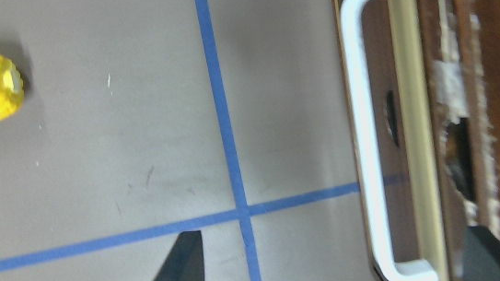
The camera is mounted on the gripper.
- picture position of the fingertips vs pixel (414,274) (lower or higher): higher
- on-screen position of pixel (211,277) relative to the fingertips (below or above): below
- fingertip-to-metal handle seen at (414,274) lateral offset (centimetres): 5.1 right
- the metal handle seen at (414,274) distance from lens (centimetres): 23.3
